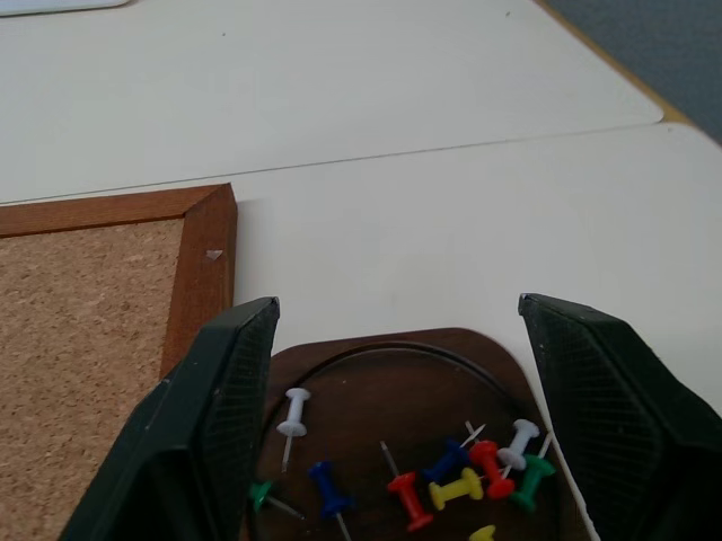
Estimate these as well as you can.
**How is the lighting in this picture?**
Soft and rather dim

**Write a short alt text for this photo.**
Colourful pushpins lie in a dark brown wooden dish beside a framed cork board on a white table.

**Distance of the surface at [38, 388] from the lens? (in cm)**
Roughly 14.2 cm from the viewpoint.

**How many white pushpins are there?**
Two

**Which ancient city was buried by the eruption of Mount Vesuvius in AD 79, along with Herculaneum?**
Pompeii was buried by that eruption.

